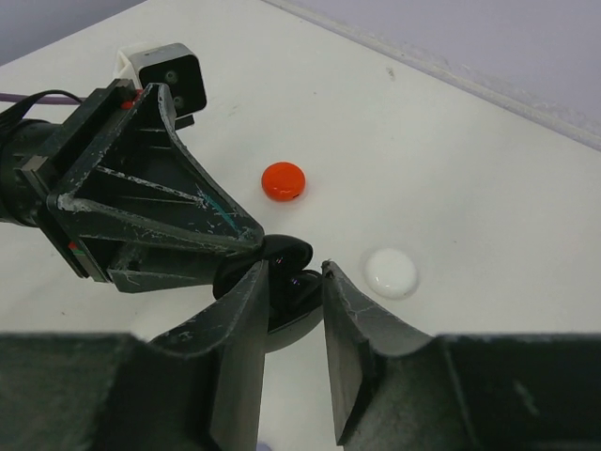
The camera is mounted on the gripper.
I want to know how far the spot at (223, 414) is from the camera. I need it in cm. Answer in a sentence.
It's 6.3 centimetres away.
I want to know how far the spot at (271, 260) is from the camera. I need it in cm. Answer in a sentence.
It's 15.6 centimetres away.
I want to know how far the spot at (292, 330) is from the camera. I need it in cm. Answer in a sentence.
It's 15.9 centimetres away.
I want to know how far the spot at (265, 389) is from the camera. I need it in cm. Answer in a sentence.
It's 30.1 centimetres away.
I want to know how far the spot at (365, 164) is from the camera. I need it in cm. Answer in a sentence.
It's 44.2 centimetres away.
I want to know how far the spot at (166, 102) is from the camera. I need it in cm. Answer in a sentence.
It's 19.4 centimetres away.
How far away from the viewer does the spot at (450, 147) sit (cm)? Tell me briefly.
Roughly 46.0 centimetres.
